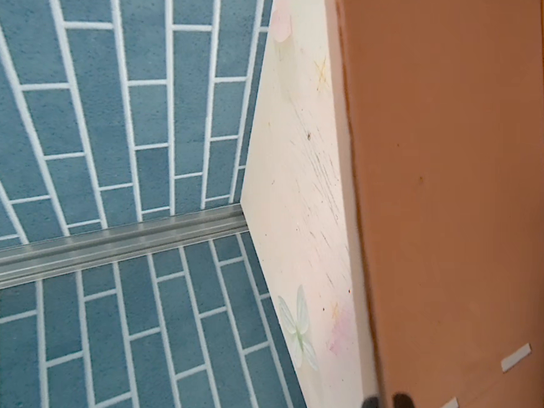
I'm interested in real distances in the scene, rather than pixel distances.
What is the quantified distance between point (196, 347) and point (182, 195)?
7.50 inches

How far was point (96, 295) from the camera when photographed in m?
0.63

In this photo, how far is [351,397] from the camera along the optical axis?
15.21 inches

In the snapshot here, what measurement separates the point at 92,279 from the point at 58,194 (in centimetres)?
12.8

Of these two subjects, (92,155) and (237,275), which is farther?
(237,275)

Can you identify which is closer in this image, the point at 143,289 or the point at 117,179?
the point at 117,179

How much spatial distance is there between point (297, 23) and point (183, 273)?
1.323 feet

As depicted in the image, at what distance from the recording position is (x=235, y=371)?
1.937ft

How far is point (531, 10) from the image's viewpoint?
13.3 cm

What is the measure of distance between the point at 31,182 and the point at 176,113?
0.17 meters

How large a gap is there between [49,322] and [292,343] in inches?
11.70

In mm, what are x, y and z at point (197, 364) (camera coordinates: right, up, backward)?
(-84, -189, -593)

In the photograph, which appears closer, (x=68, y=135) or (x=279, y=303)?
(x=68, y=135)

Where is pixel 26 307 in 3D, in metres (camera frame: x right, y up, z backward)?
(-0.283, -0.112, -0.617)

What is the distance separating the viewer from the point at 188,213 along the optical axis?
26.83 inches

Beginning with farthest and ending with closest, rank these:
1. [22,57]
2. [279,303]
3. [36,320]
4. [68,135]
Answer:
[36,320], [279,303], [68,135], [22,57]

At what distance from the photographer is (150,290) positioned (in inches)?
25.27

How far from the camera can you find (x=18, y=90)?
44.3cm

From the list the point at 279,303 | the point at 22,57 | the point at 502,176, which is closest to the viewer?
the point at 502,176

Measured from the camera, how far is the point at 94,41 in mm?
419

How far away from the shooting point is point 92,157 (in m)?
0.53

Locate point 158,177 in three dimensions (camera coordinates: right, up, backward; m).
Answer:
(-0.136, 0.034, -0.596)

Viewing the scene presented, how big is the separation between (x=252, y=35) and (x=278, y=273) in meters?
0.26
